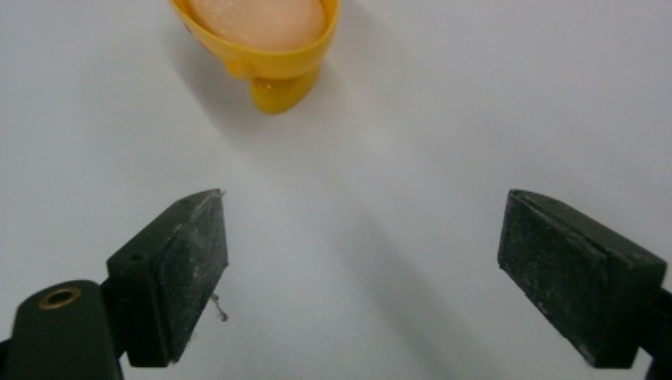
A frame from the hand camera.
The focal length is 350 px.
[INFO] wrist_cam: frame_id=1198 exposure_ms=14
Q: What's the camera's distance to the bowl @ (270,48)?
A: 15.4 centimetres
Q: I need to know: is the surface at (487,201) nearer the camera than the surface at (225,133) is? Answer yes or no.
A: Yes
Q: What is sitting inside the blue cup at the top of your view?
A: The cup is yellow, not blue, and it holds a smooth, pale, rounded object that looks like an egg.
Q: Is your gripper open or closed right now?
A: Your gripper is open, with a wide gap between its two black fingers.
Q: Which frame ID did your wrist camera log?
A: The logged frame ID is 1198.
Q: Which lies at a shorter distance from the camera: the surface at (517,68) or the surface at (305,282)?
A: The surface at (305,282)
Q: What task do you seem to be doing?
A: Probably reaching for the egg-cup-like object
Q: Quick one: the surface at (656,241) or the surface at (488,86), which is farther out from the camera?
A: The surface at (488,86)
